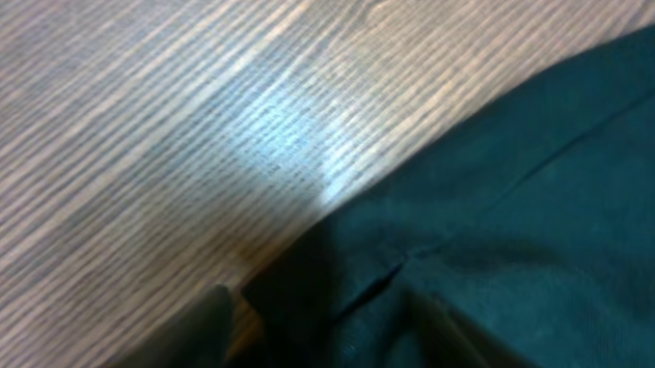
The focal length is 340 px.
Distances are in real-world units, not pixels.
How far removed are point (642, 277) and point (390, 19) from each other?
158 millimetres

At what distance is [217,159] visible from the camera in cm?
13.7

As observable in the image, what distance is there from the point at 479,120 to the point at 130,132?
0.148 m

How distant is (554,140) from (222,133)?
5.62 inches

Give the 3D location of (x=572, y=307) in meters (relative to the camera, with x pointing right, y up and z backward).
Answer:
(0.101, -0.051, -0.138)

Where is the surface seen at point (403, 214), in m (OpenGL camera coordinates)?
(0.030, -0.012, -0.136)

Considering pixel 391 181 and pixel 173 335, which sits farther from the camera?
pixel 391 181

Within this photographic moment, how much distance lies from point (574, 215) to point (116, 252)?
0.189m

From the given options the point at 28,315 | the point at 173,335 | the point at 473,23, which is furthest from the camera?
the point at 473,23

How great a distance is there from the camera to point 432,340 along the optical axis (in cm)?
8.3

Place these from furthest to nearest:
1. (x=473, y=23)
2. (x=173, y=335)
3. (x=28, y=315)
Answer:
(x=473, y=23) → (x=28, y=315) → (x=173, y=335)

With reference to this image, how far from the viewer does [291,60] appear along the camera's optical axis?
5.67 inches

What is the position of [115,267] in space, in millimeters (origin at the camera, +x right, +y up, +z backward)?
(-82, -32, -129)

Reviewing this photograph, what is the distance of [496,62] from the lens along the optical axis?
160 millimetres

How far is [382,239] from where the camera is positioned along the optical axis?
0.133m

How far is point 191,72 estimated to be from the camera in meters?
0.137

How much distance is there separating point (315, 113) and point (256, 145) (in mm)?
28

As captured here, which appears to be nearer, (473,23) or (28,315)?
(28,315)

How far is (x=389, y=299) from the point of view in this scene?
0.128 m

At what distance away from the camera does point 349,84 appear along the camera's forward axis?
14.8 cm

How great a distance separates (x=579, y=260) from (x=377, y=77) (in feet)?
0.383

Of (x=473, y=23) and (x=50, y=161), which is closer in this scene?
(x=50, y=161)

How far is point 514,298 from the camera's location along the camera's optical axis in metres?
0.134
